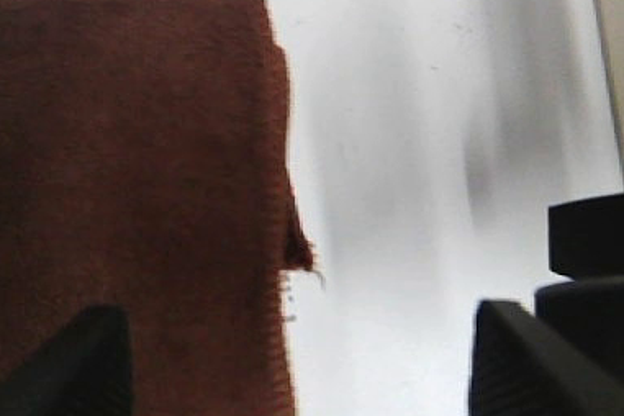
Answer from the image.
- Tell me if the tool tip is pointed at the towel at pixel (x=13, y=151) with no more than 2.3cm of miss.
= No
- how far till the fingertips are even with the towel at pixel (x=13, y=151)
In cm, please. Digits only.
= 4.7
